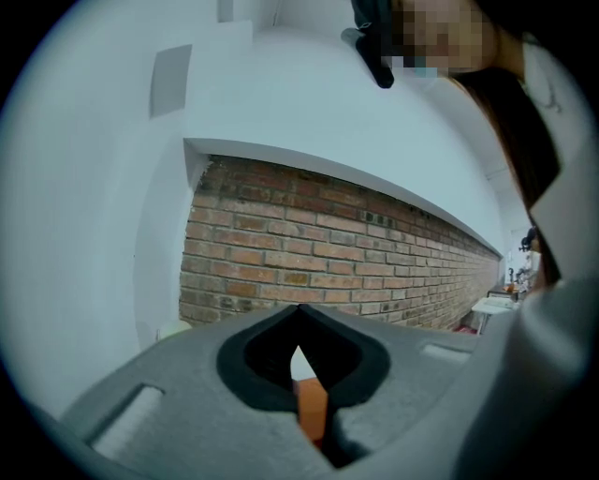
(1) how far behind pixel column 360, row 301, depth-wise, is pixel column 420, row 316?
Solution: about 8.7 cm
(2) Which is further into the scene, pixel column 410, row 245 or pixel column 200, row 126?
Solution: pixel column 410, row 245
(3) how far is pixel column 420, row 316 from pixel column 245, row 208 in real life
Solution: about 111.5 cm
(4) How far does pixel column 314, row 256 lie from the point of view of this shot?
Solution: about 52.8 cm
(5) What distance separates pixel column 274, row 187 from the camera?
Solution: about 52.0 cm
